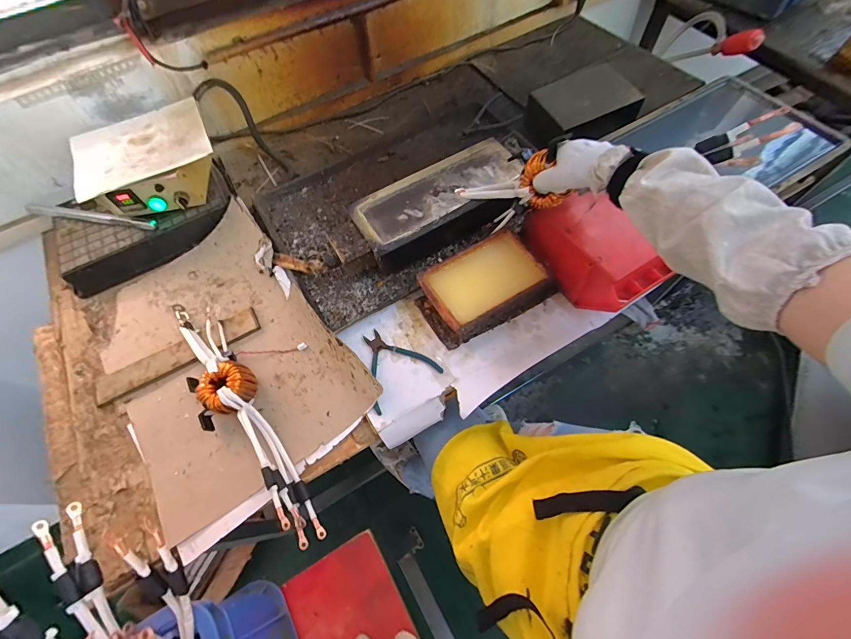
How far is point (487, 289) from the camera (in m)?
0.626
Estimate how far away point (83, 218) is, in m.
0.758
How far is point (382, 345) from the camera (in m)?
0.632
